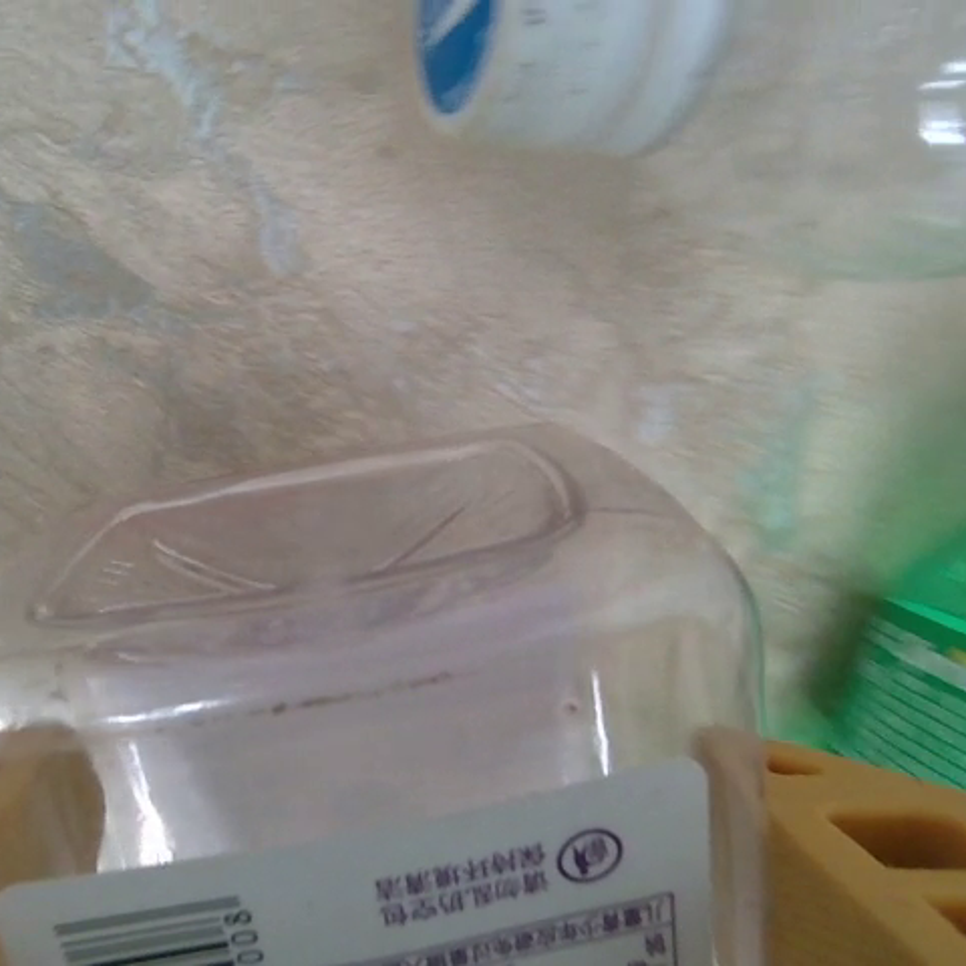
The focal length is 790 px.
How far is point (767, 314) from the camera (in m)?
0.137
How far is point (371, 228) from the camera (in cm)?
11.5
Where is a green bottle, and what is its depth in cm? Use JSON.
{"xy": [940, 703], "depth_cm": 12.4}
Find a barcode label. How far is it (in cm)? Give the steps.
Position in the image: (184, 934)
Opposite edges: (55, 931), (226, 931)
Span in the image = 226 - 55 = 171 px
Physical span: about 1.2 cm
Distance from the camera = focal length * physical span / span in the image = 790 * 1.2 / 171 = 5.5 cm
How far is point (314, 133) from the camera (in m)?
0.110
